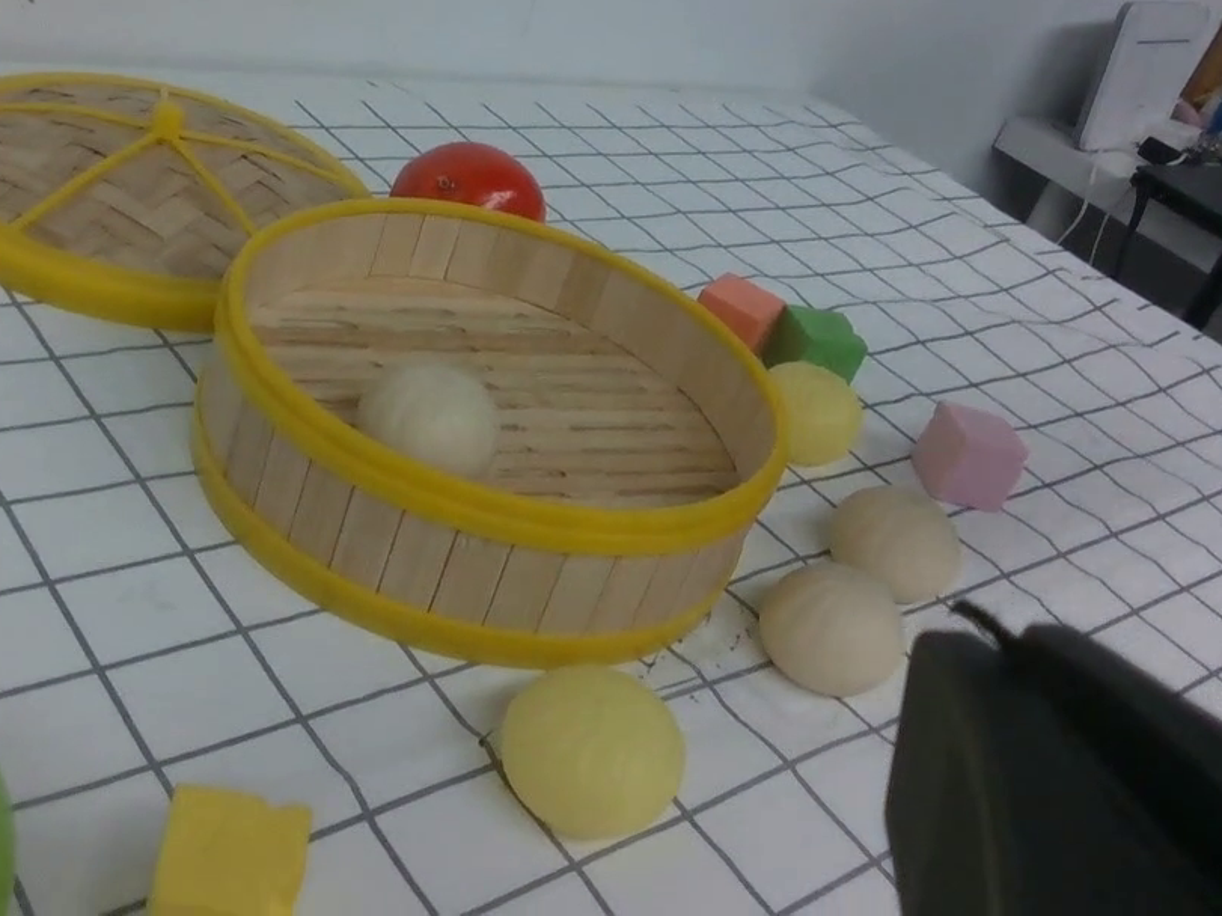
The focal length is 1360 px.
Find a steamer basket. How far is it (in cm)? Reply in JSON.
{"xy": [556, 564], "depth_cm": 43.6}
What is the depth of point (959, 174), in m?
1.404
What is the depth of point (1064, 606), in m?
0.594
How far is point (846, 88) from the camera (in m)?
1.206
